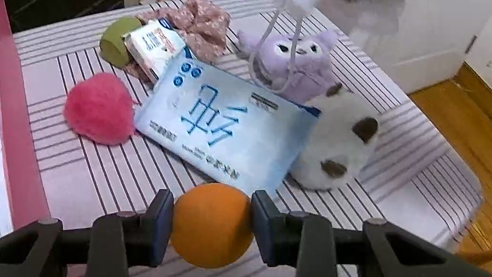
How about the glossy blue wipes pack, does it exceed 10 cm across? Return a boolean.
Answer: False
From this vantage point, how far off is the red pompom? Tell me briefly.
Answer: 25.8 cm.
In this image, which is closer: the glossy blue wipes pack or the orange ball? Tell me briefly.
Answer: The orange ball, by the look of it.
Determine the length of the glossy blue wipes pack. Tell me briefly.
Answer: Probably 12.0 cm.
